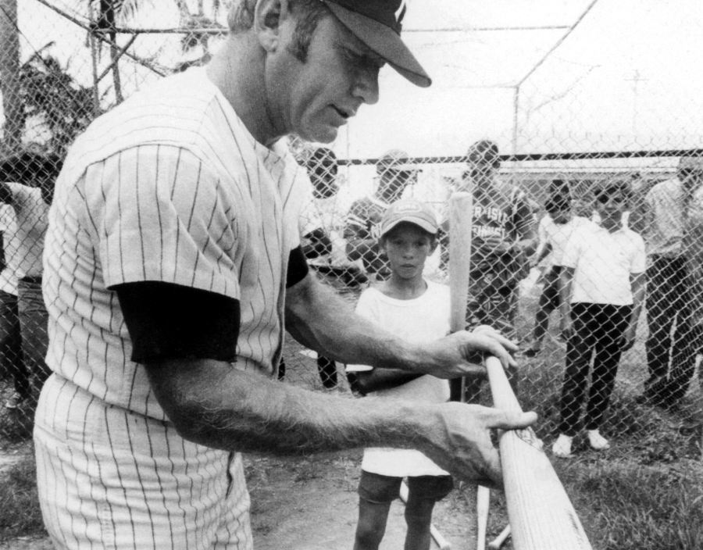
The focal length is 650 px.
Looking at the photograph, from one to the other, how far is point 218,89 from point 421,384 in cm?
186

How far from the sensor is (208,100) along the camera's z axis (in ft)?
3.91

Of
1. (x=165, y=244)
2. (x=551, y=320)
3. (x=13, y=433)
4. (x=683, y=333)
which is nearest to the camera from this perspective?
(x=165, y=244)

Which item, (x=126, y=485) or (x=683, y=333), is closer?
(x=126, y=485)

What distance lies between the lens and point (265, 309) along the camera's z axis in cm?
133

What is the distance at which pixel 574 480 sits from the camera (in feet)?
12.5

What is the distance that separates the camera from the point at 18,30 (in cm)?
434

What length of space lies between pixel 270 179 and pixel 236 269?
26 centimetres

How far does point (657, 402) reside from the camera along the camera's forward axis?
5.07 meters

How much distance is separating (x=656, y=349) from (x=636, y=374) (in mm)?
804

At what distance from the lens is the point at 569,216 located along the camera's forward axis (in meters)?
5.84

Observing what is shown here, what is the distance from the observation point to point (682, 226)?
504cm

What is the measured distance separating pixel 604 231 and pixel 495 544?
244 centimetres

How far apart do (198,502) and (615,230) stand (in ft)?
13.2

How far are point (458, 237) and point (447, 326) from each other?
558 millimetres

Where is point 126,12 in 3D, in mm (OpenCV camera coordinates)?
(-1934, -2264, 5578)

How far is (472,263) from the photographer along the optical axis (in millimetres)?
4496

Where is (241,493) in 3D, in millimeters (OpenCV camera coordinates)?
(-269, 535, 1587)

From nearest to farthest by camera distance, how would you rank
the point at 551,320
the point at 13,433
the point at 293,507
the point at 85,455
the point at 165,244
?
the point at 165,244 → the point at 85,455 → the point at 293,507 → the point at 13,433 → the point at 551,320

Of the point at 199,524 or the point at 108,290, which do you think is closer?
the point at 108,290

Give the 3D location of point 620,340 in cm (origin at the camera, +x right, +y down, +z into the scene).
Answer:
(187, 45, 450)

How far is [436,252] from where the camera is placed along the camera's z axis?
16.1 ft
